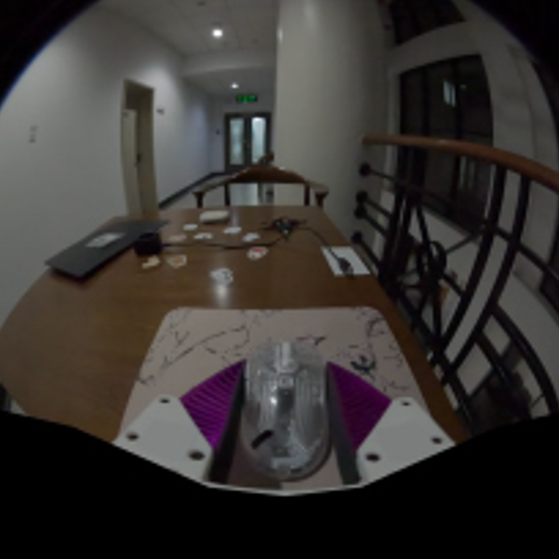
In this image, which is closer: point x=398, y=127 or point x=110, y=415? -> Point x=110, y=415 is nearer the lens.
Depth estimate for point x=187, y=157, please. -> Approximately 4.50m.
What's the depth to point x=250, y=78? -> 3.86m or so.
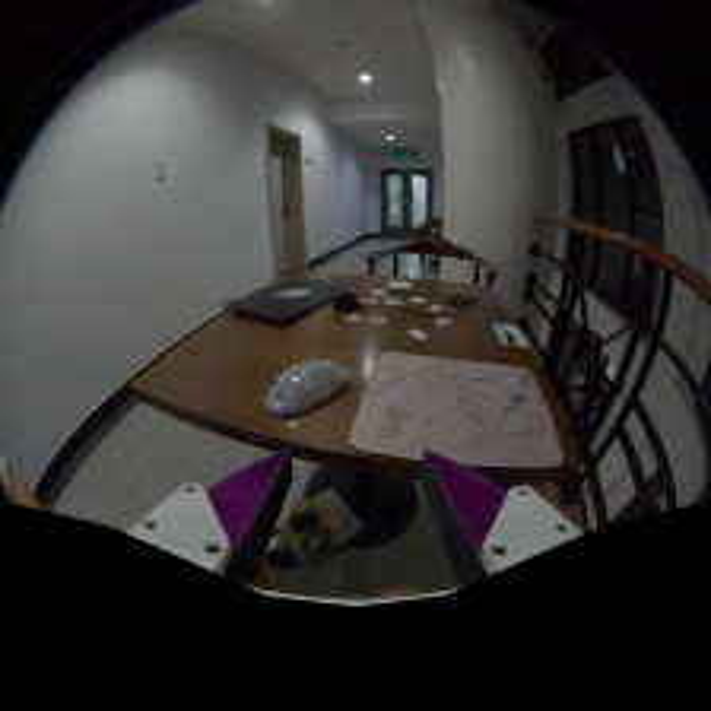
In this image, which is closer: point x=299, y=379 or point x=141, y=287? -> Point x=299, y=379 is nearer the lens.
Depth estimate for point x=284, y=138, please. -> Approximately 2.75m.
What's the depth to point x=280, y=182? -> 3.25m or so.
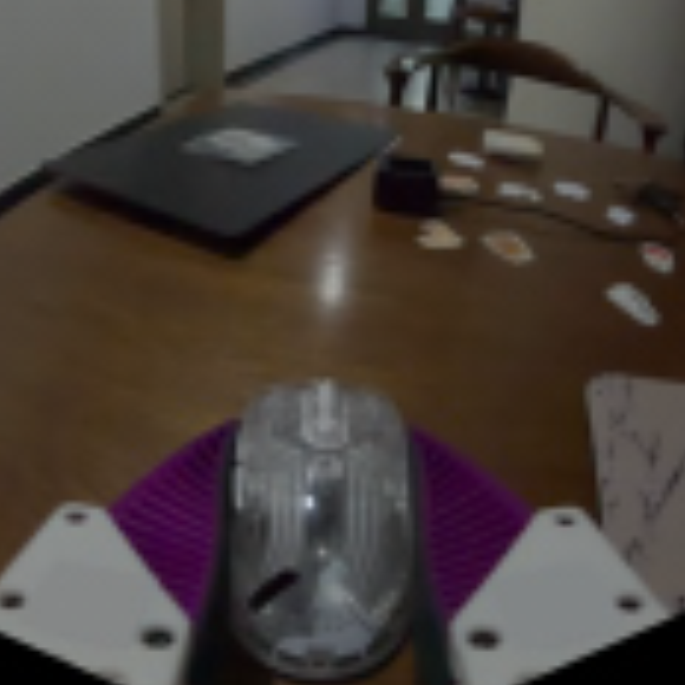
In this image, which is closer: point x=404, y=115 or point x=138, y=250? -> Point x=138, y=250 is nearer the lens.
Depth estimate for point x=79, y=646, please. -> Approximately 0.08m.
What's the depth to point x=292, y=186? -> 0.40m or so.
